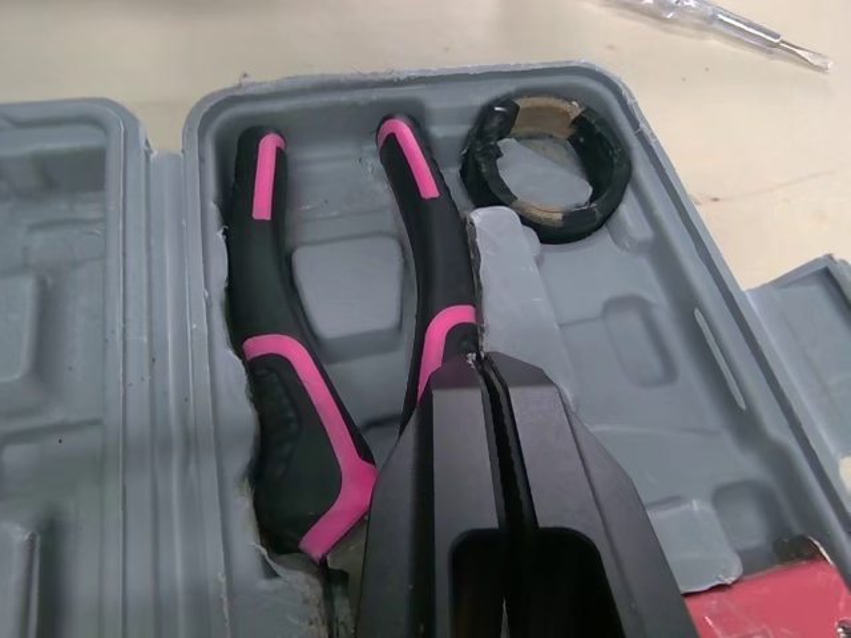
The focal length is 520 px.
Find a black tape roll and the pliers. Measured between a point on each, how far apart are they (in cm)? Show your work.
Black tape roll: pixel (521, 116), depth ≈ 14.2 cm
Pliers: pixel (314, 472), depth ≈ 8.9 cm
Gap in the image plane ≈ 9.4 cm
Depth gap = 14.2 - 8.9 = 5.3 cm
Distance = sqrt(gap in the image plane^2 + depth gap^2) = sqrt(9.4^2 + 5.3^2) = 10.8 cm
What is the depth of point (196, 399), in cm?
9.3
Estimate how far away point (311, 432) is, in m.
0.09
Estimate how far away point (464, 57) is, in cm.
18.3
